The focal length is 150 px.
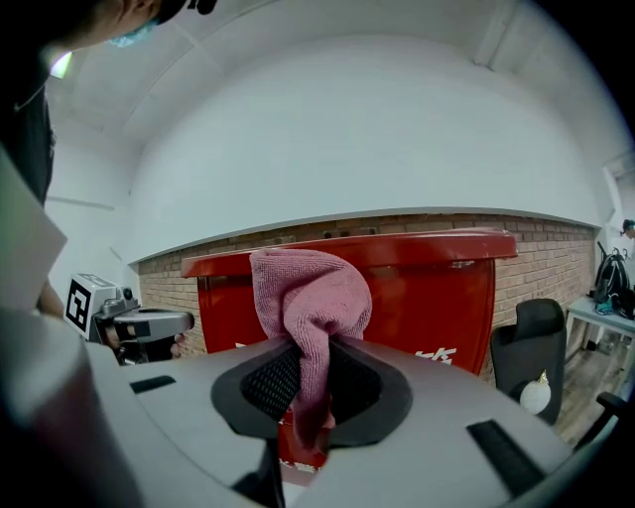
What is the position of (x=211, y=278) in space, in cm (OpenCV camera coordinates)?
(-11.8, 2.2, 15.0)

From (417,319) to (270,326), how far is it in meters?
0.118

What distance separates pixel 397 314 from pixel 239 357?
0.121 m

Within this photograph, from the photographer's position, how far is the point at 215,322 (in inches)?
5.92

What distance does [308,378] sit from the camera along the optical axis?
8.6 cm

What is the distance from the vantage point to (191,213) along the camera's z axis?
2.240 feet

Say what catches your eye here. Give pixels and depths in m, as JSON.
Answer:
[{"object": "pink cloth", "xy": [309, 293], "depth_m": 0.091}]

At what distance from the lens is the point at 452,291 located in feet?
0.310

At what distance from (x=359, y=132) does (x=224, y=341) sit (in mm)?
754

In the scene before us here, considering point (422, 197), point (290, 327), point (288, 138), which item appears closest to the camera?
point (290, 327)

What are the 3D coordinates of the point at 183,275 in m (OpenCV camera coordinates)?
(-0.165, 0.020, 0.150)

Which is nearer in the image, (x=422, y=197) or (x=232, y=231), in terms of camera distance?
(x=422, y=197)

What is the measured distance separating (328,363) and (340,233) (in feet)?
1.958

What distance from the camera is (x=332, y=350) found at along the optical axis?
0.280 ft

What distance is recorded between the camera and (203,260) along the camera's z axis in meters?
0.139

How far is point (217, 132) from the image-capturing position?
0.644 meters

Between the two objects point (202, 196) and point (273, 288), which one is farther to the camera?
point (202, 196)

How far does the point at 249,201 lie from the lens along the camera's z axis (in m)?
0.593
